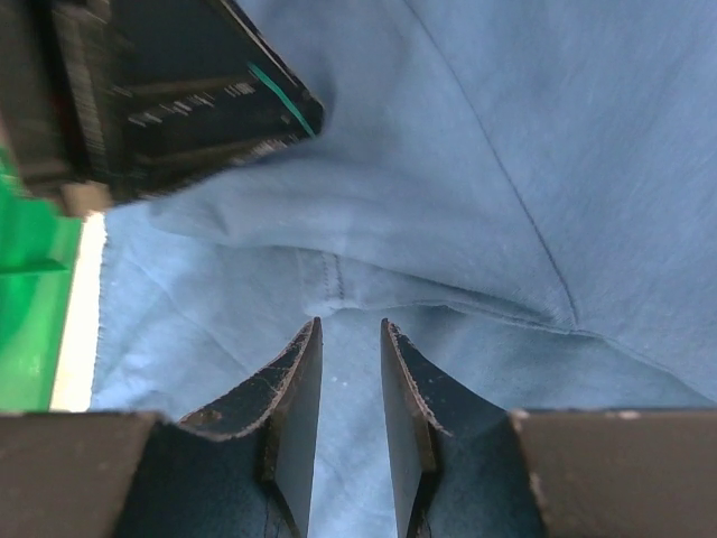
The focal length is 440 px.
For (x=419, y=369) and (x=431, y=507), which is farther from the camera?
(x=419, y=369)

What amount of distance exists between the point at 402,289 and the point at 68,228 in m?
0.22

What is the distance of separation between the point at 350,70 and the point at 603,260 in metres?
0.12

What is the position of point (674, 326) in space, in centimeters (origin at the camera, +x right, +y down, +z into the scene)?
(9.6, 1.7, 13.0)

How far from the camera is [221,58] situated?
125mm

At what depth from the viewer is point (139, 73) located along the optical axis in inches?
4.44

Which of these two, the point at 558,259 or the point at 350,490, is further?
the point at 350,490

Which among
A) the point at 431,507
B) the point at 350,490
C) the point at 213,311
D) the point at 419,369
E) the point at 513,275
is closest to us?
the point at 431,507

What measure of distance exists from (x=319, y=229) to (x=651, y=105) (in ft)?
0.37

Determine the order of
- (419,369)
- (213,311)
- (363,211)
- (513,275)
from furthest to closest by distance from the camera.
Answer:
(213,311) → (363,211) → (513,275) → (419,369)

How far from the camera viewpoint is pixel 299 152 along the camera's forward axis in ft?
0.59

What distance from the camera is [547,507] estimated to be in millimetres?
30

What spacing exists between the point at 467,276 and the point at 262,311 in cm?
10.5

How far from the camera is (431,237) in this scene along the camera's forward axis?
14.8 centimetres

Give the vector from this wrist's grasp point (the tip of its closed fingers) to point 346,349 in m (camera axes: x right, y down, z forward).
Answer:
(-0.002, 0.013, 0.039)

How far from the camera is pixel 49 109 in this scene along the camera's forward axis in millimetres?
92

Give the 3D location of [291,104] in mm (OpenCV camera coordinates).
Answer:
(-23, -58, 152)

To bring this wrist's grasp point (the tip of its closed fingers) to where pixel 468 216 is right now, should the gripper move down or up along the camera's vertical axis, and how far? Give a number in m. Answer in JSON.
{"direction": "up", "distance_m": 0.039}

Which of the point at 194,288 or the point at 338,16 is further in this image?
the point at 194,288

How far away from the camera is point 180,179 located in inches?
5.15

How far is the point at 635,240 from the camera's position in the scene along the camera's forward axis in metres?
0.13

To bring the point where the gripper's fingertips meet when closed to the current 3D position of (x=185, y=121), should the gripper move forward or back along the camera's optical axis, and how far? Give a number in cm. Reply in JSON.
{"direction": "back", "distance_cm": 2.1}

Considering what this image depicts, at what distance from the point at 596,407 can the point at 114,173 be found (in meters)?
0.16

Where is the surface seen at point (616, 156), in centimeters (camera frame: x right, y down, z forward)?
(8.2, -3.6, 13.6)

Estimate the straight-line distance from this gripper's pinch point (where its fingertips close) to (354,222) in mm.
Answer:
39

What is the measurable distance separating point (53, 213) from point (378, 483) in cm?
23.4

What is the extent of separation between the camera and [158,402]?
0.810 feet
